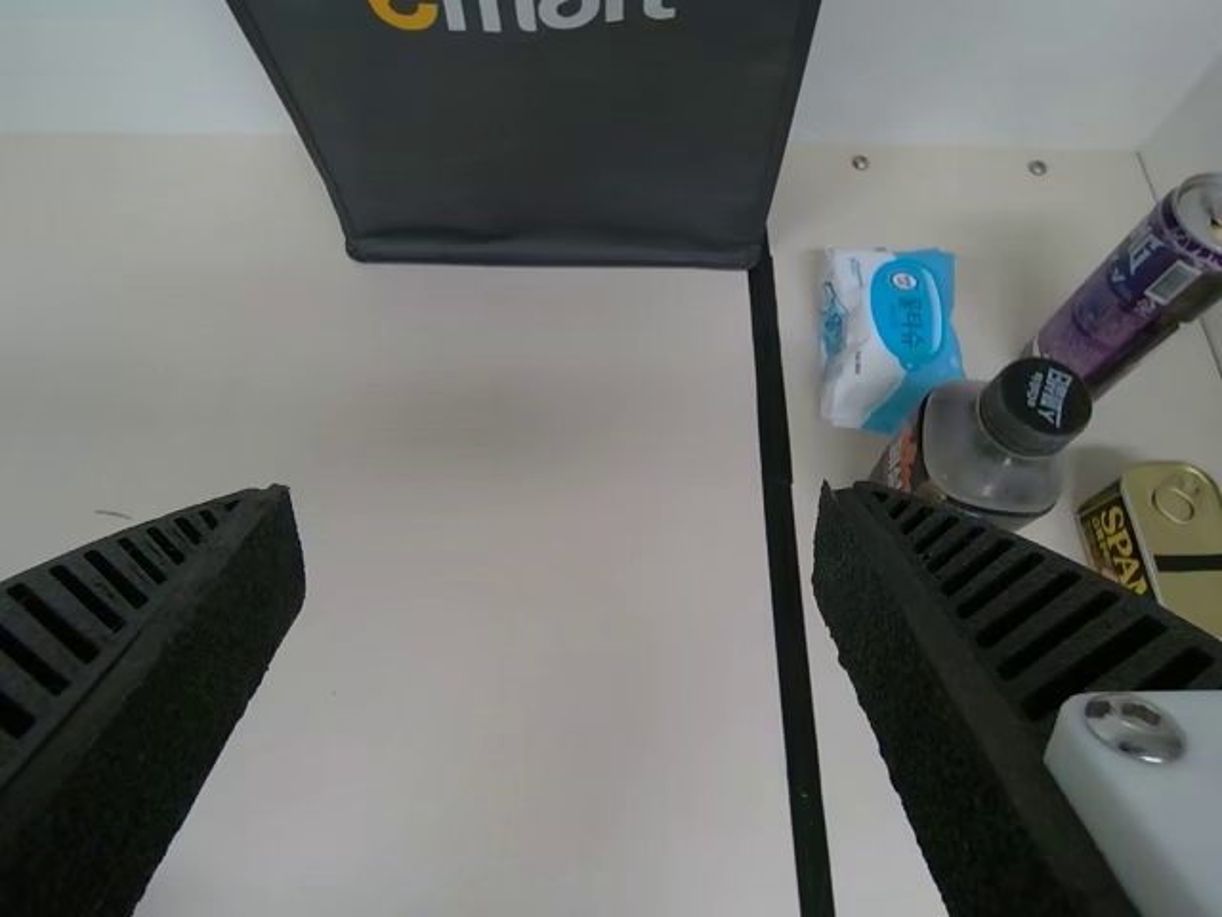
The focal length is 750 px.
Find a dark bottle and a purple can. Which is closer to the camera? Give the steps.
Dark bottle: at (978, 449), depth ≈ 33.5 cm
Purple can: at (1159, 277), depth ≈ 39.5 cm
Compare the depths: 33.5 < 39.5
Closer to the camera: dark bottle
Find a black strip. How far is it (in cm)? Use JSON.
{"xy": [770, 373], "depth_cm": 51.0}
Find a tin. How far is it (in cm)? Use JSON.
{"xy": [1152, 530], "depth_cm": 41.9}
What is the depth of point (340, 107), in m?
0.438
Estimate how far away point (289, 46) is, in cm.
40.2
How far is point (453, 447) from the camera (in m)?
0.483
